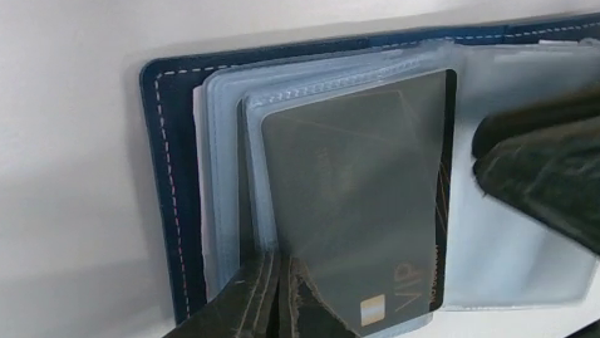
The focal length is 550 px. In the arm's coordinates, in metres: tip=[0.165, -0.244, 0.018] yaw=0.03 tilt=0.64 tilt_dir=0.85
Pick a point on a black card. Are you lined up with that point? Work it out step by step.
Black card: pixel (358, 147)
Going straight down, the gripper lands at: (261, 242)
Error right in the image ≈ 0.024 m
Error up in the image ≈ 0.030 m
Image right, in the arm's axes = (cos(yaw), sin(yaw)) = (cos(0.03), sin(0.03)) = (1.000, 0.030)
Image up, in the arm's axes = (-sin(yaw), cos(yaw)) = (-0.030, 1.000)
Move = error right × image right + error up × image up = 0.024 × (1.000, 0.030) + 0.030 × (-0.030, 1.000) = (0.023, 0.031) m
Goal = tip + move = (0.165, -0.244) + (0.023, 0.031) = (0.188, -0.213) m
Distance to move = √(0.023² + 0.031²) = 0.039 m
Lined up (within 0.02 m)? 0.039 ≥ 0.02, so no
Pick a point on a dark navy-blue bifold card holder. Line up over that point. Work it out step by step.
Dark navy-blue bifold card holder: pixel (173, 74)
Going straight down, the gripper lands at: (261, 242)
Error right in the image ≈ -0.022 m
Error up in the image ≈ 0.052 m
Image right, in the arm's axes = (cos(yaw), sin(yaw)) = (cos(0.03), sin(0.03)) = (1.000, 0.030)
Image up, in the arm's axes = (-sin(yaw), cos(yaw)) = (-0.030, 1.000)
Move = error right × image right + error up × image up = -0.022 × (1.000, 0.030) + 0.052 × (-0.030, 1.000) = (-0.024, 0.051) m
Goal = tip + move = (0.165, -0.244) + (-0.024, 0.051) = (0.141, -0.193) m
Distance to move = √((-0.024)² + 0.051²) = 0.056 m
Lined up already (within 0.02 m)? 0.056 ≥ 0.02, so no
